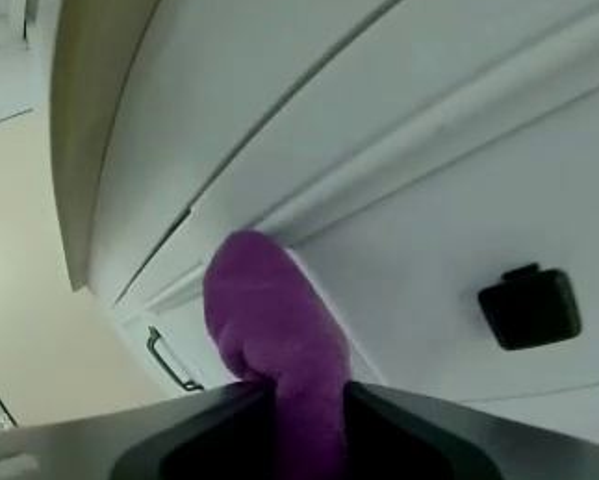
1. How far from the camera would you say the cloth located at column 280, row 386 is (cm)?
Depth: 9.5 cm.
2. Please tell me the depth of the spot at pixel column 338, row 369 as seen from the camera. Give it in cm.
9.7 cm.
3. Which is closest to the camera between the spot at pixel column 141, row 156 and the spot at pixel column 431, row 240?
Pretty sure it's the spot at pixel column 431, row 240.
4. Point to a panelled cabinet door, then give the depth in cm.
column 566, row 128, 5.7 cm
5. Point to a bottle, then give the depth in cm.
I can't tell, because I don't see any bottle.
